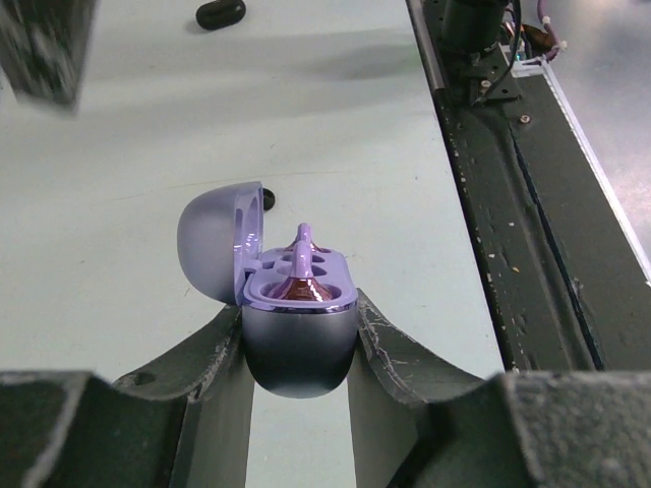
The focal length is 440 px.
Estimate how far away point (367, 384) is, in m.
0.09
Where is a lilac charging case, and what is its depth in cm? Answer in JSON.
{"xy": [298, 332], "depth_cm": 9.4}
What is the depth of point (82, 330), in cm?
35.5
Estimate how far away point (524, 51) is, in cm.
49.7
